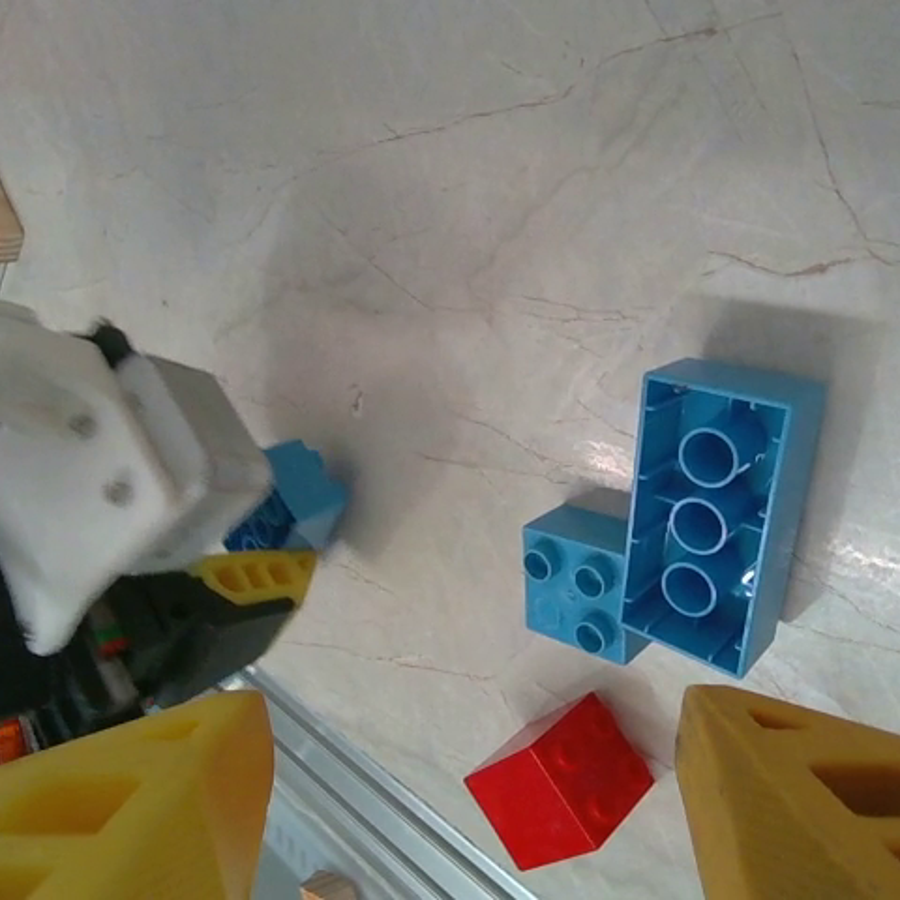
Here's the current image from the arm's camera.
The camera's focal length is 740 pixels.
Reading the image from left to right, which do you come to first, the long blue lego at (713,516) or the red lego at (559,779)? The red lego
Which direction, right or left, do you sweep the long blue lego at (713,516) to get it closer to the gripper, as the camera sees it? Left
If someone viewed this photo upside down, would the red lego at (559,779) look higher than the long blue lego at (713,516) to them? Yes
